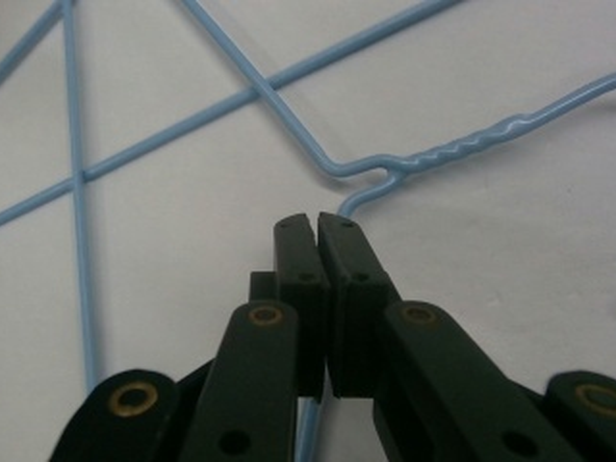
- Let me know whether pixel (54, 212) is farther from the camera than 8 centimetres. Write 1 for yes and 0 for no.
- 1
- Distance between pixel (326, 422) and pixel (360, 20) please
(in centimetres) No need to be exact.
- Just about 13 centimetres.
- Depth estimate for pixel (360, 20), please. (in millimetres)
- It's about 150 millimetres away.
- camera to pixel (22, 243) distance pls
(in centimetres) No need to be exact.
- About 17 centimetres from the camera.
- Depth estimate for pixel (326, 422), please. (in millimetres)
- Somewhere near 124 millimetres.
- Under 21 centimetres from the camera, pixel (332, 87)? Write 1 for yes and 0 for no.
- 1
